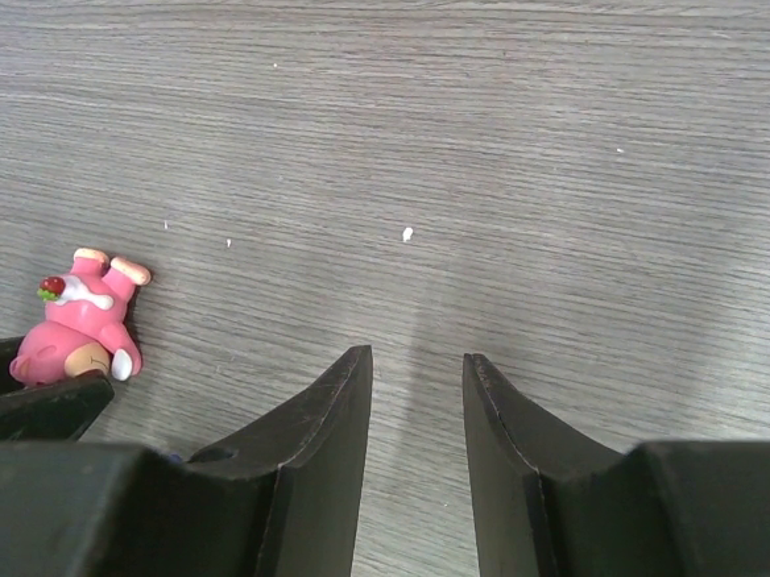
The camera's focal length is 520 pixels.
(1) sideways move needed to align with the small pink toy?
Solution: Just about 5.5 inches left.
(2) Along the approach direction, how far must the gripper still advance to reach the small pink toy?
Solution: 1.7 inches more.
